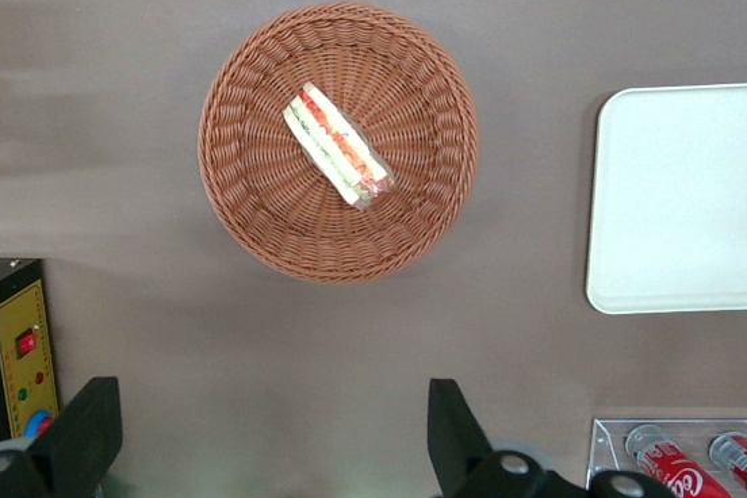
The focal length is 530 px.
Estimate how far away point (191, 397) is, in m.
0.68
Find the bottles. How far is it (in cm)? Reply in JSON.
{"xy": [680, 477], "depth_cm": 59.7}
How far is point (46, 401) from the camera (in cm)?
65.0
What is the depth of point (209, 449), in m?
0.70
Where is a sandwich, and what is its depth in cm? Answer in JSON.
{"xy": [340, 145], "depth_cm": 50.4}
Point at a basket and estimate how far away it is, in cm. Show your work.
Location: (246, 196)
Edge pixels: (239, 243), (438, 44)
Span in pixels = √((438 - 239)² + (243 - 44)²) = 281 px
Actual span ≈ 29.4 cm
Distance from the camera = focal length × actual span / span in pixels = 530 × 29.4 / 281 = 55.5 cm
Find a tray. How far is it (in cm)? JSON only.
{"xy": [674, 196], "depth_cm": 60.4}
